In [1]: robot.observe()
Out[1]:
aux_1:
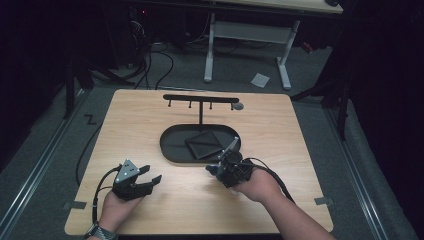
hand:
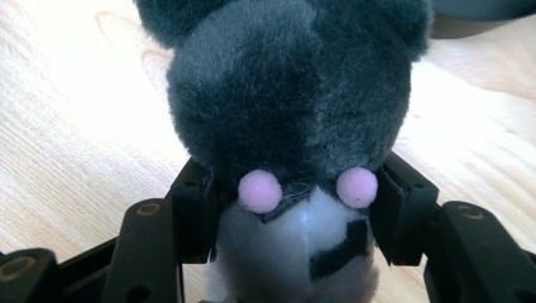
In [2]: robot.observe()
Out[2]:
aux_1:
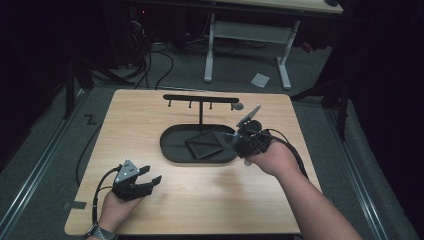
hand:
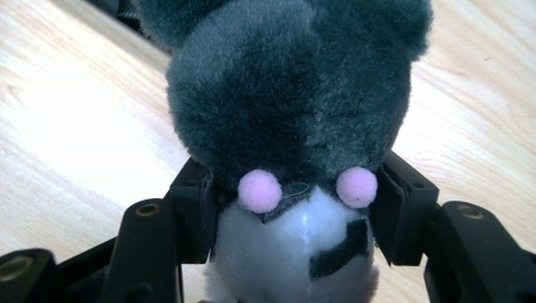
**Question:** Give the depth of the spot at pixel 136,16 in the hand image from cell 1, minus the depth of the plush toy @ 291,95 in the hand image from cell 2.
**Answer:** 3.3 inches.

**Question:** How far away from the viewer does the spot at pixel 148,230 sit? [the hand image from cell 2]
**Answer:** 2.4 inches.

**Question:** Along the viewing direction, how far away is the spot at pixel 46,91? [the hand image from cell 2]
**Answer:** 8.6 inches.

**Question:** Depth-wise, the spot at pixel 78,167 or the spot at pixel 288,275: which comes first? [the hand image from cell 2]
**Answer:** The spot at pixel 288,275.

